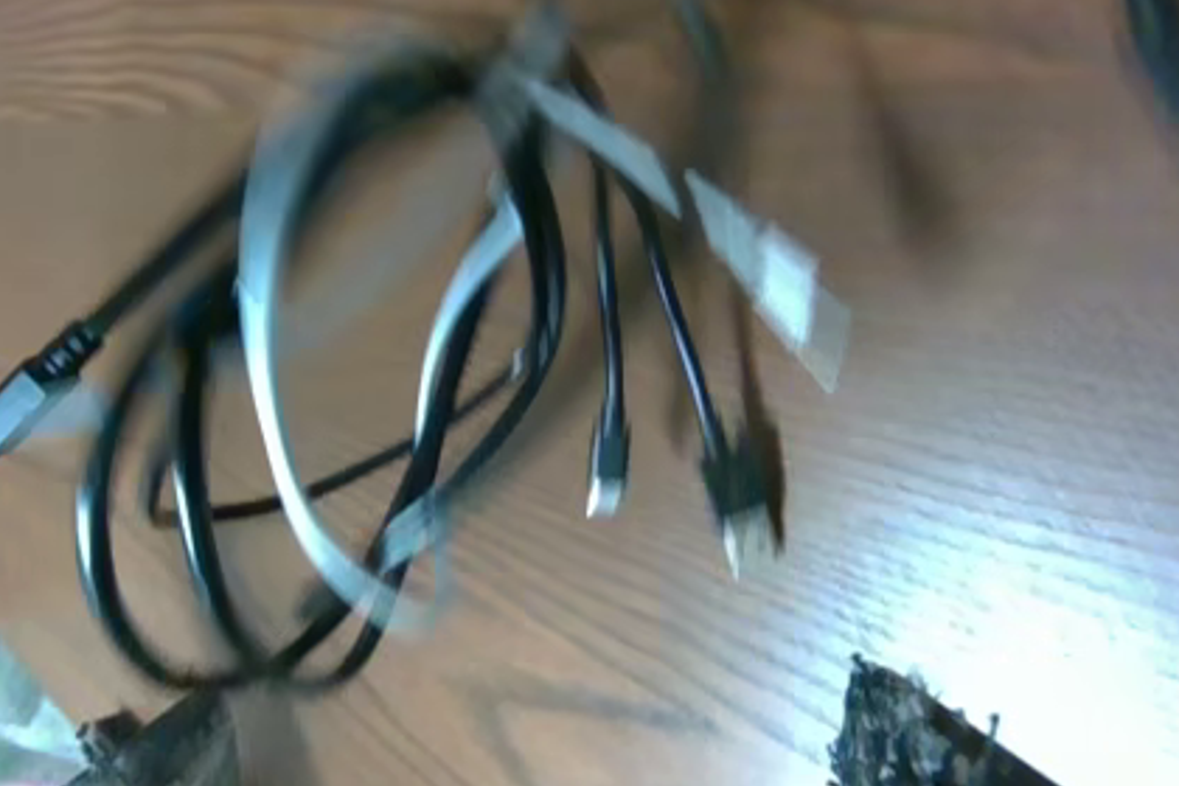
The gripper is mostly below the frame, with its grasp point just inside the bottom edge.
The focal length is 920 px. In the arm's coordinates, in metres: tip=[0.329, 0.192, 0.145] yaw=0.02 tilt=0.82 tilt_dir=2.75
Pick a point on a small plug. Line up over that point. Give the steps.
Small plug: pixel (734, 475)
Going straight down, the gripper lands at: (1000, 537)
Gap right in the picture ≈ -0.069 m
Gap up in the picture ≈ 0.006 m
Picture right, in the arm's axes = (cos(yaw), sin(yaw)) = (cos(0.02), sin(0.02)) = (1.000, 0.020)
Picture up, in the arm's axes = (-sin(yaw), cos(yaw)) = (-0.020, 1.000)
Move = gap right × picture right + gap up × picture up = -0.069 × (1.000, 0.020) + 0.006 × (-0.020, 1.000) = (-0.069, 0.005) m
Goal = tip + move = (0.329, 0.192) + (-0.069, 0.005) = (0.260, 0.197) m
Distance to move = √((-0.069)² + 0.005²) = 0.069 m
Lined up already (within 0.02 m)? 0.069 ≥ 0.02, so no
